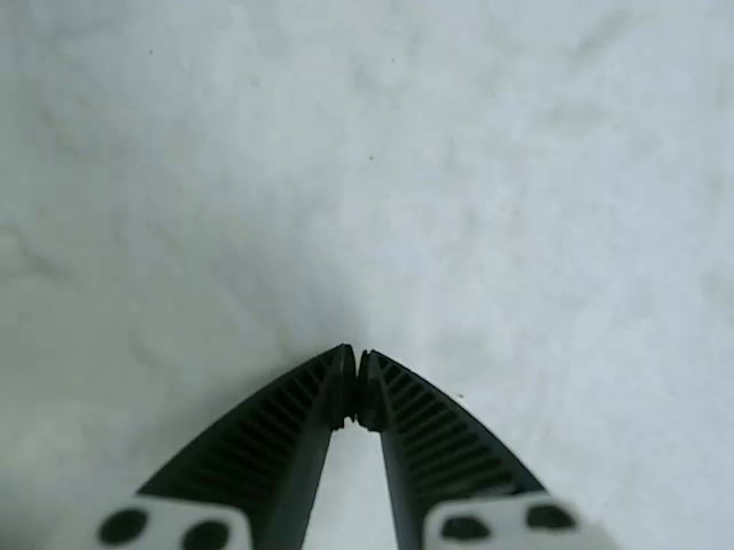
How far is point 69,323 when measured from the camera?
0.134 m

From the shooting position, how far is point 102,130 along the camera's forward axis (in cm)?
13.3

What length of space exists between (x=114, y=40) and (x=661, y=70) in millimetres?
158

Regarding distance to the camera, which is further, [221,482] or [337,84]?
[337,84]

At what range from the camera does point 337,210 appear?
148 mm

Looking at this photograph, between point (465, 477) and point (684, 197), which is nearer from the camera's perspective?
point (465, 477)

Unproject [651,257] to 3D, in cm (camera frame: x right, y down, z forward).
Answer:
(9.3, -0.3, 16.7)

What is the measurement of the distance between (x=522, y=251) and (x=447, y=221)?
26 millimetres

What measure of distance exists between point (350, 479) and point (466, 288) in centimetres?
6.6

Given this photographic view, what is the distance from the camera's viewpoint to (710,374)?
0.175m

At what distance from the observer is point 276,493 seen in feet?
0.277

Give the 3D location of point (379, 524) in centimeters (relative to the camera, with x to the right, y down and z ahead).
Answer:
(0.6, 7.7, 15.6)

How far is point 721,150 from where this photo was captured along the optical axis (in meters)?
0.168

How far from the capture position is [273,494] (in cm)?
8.4

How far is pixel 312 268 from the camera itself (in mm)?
148

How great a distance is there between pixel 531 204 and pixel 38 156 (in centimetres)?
13.5

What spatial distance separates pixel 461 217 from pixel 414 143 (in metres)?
0.026

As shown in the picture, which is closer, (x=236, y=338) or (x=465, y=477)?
(x=465, y=477)

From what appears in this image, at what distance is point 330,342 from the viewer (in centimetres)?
15.1

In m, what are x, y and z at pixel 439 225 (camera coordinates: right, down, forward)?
(0.023, -0.012, 0.154)

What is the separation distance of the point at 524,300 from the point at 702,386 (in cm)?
7.2
